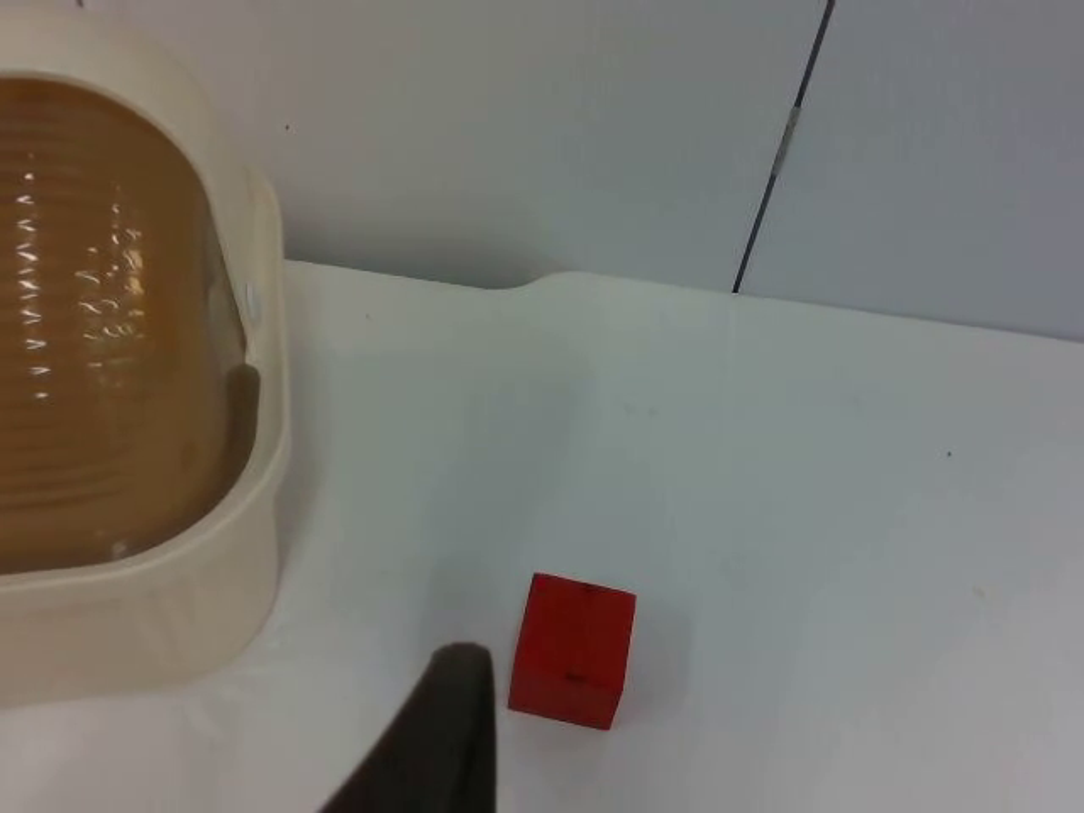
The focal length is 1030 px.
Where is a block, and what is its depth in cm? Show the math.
Location: (575, 649)
Edge pixels: (558, 719), (587, 583)
Size in the image = √((587 - 558)² + (719 - 583)²) = 139 px
Actual size ≈ 6.7 cm
Distance = focal length × actual size / size in the image = 1030 × 6.7 / 139 = 49.6 cm
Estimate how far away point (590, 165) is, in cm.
61.8
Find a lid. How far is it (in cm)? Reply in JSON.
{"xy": [94, 337], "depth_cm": 36.9}
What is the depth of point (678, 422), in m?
0.618
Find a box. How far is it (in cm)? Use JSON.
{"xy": [256, 510], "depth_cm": 40.5}
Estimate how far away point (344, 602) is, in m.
0.525
